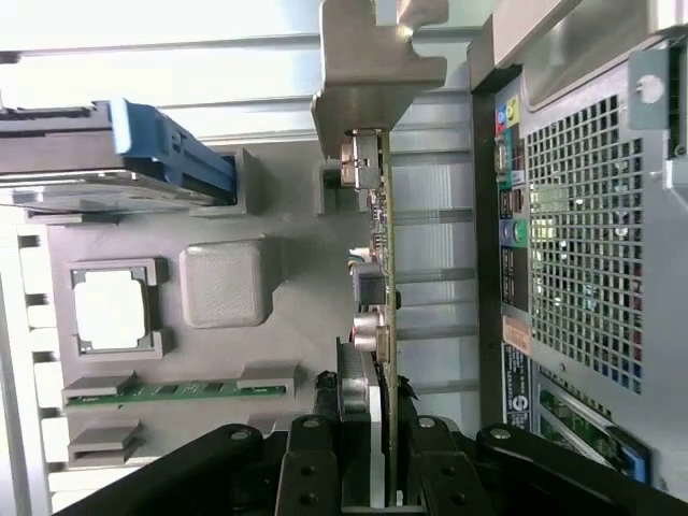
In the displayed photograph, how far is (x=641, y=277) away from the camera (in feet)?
0.485

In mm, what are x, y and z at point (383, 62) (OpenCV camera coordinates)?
(8, -41, 85)

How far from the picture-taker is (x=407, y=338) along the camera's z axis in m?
0.295

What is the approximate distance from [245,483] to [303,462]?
0.019m

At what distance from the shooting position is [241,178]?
23.9cm

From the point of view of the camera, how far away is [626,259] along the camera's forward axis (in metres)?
0.155

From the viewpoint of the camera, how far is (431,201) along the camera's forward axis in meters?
0.287

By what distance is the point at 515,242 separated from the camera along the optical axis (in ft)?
0.821

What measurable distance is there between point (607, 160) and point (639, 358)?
0.247 feet

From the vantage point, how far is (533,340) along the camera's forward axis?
0.234 meters

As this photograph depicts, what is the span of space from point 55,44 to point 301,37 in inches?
6.32

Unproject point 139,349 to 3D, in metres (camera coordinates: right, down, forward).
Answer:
(-0.132, 0.056, 0.272)

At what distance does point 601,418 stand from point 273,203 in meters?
0.213

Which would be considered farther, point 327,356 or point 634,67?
point 327,356

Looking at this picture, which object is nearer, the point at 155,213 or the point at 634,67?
the point at 634,67

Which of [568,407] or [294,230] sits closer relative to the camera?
[568,407]

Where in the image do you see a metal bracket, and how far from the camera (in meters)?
[371,80], 0.086 meters

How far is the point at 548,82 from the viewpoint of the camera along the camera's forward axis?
0.683 ft
